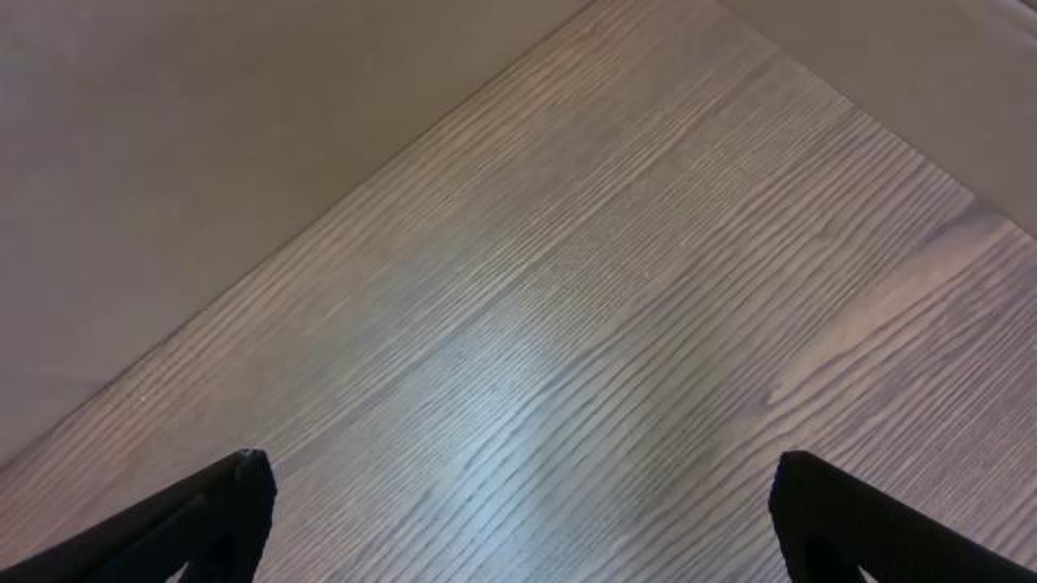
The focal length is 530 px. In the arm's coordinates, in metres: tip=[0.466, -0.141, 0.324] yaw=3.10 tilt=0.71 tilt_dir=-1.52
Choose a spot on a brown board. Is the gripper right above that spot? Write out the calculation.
Brown board: pixel (203, 114)
Where the gripper would land: (547, 448)
Offset right in the picture ≈ -0.213 m
Offset up in the picture ≈ 0.204 m
Picture right, in the arm's axes = (cos(yaw), sin(yaw)) = (cos(3.10), sin(3.10)) = (-0.999, 0.042)
Picture up, in the arm's axes = (-sin(yaw), cos(yaw)) = (-0.042, -0.999)
Move = offset right * picture right + offset up * picture up = -0.213 * (-0.999, 0.042) + 0.204 * (-0.042, -0.999) = (0.204, -0.213) m
New position = tip + move = (0.466, -0.141) + (0.204, -0.213) = (0.670, -0.354) m
Distance to move = sqrt(0.204^2 + (-0.213)^2) = 0.295 m
Lined up (within 0.02 m)? 0.295 >= 0.02, so no
